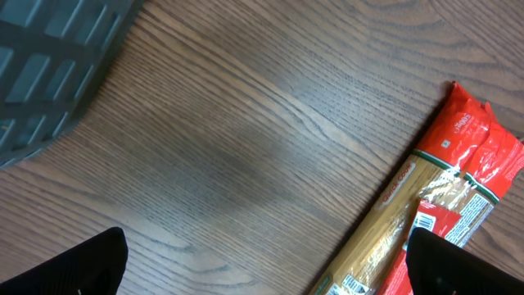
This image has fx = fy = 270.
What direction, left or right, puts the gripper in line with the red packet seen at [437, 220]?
Right.
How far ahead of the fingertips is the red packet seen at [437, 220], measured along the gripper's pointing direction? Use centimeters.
Approx. 9.0cm.
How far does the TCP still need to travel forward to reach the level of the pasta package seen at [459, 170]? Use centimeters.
Approx. 10.9cm.
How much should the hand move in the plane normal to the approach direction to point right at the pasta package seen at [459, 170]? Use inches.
6.2in to the right; 1.4in down.
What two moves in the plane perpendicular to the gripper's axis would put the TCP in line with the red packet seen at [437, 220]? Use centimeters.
13.7cm to the right; 6.9cm down.
